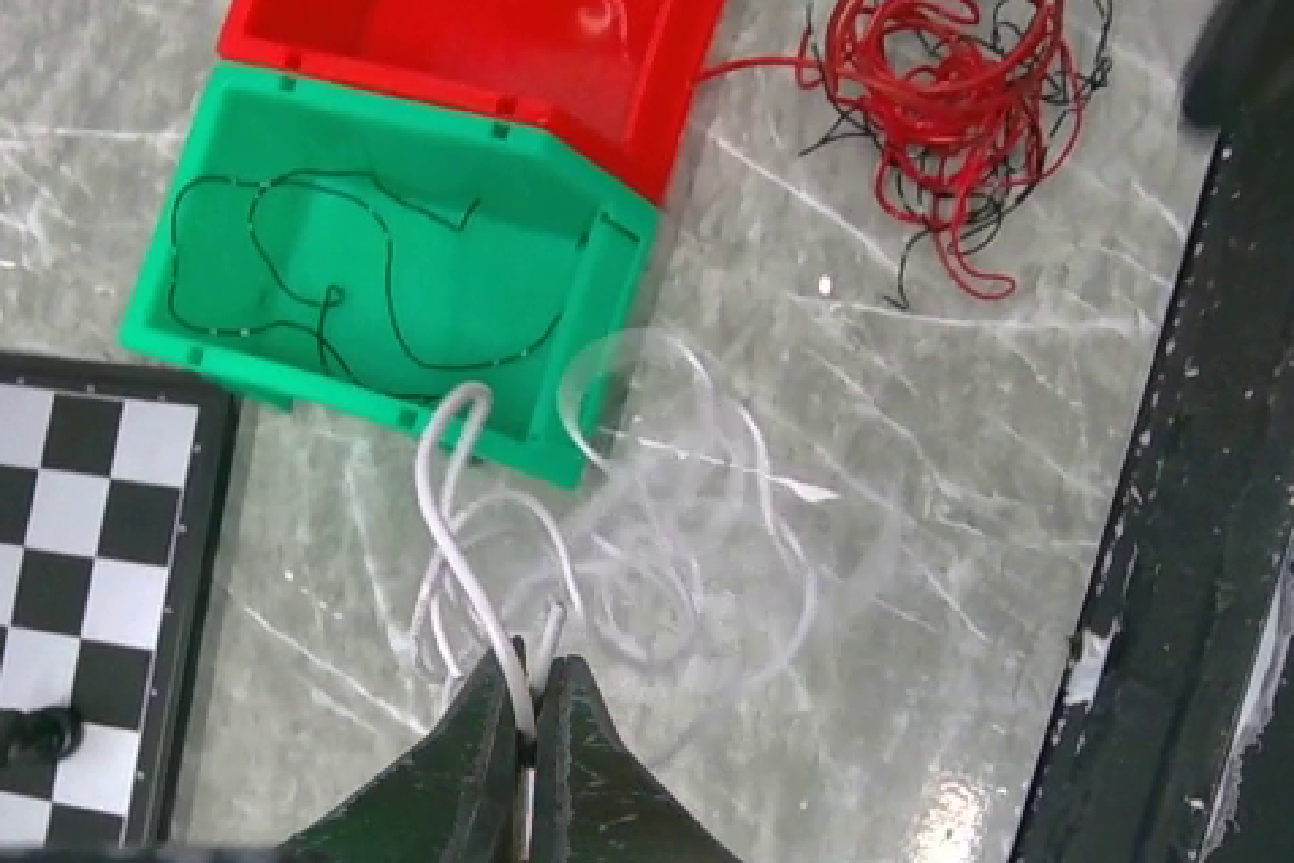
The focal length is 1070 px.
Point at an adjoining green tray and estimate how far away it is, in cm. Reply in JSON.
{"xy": [359, 253], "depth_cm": 47.5}
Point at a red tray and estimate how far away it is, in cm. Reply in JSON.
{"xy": [557, 14], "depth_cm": 47.3}
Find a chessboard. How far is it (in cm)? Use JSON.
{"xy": [28, 573], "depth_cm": 46.7}
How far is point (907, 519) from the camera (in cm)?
43.1
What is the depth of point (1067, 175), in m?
0.43
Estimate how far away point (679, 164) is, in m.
0.46
